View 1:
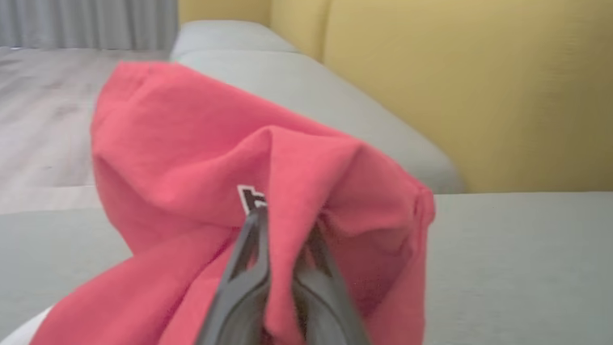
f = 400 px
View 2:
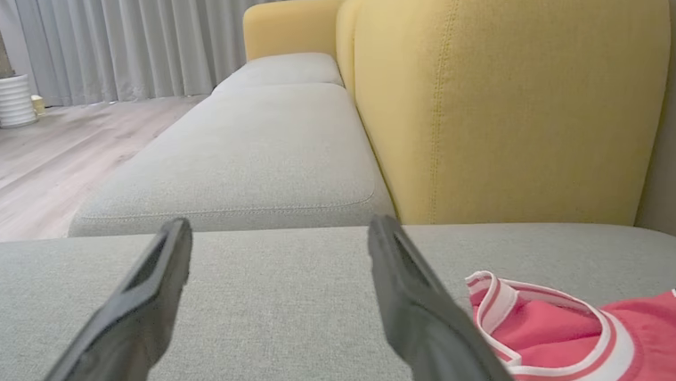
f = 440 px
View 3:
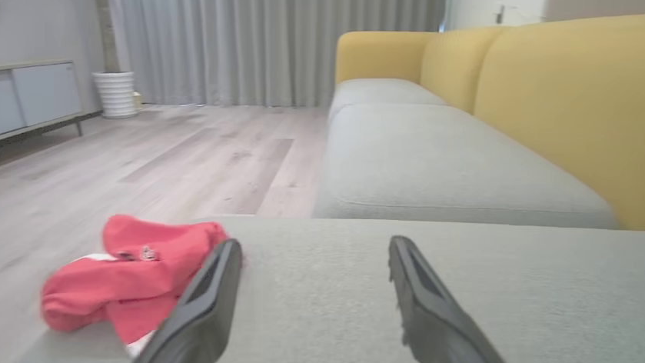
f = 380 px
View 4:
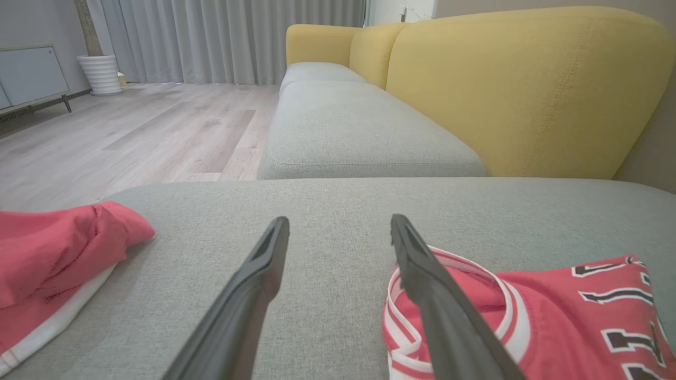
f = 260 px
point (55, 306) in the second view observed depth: 379 millimetres
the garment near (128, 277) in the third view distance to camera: 300 millimetres
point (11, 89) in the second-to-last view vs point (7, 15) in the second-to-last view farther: Point (7, 15) in the second-to-last view
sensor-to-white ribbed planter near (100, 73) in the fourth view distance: 2440 millimetres
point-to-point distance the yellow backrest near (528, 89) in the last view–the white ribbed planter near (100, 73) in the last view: 3519 millimetres
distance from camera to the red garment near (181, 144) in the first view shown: 127 millimetres
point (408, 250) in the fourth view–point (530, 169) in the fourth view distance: 684 millimetres
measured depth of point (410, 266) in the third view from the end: 95 millimetres
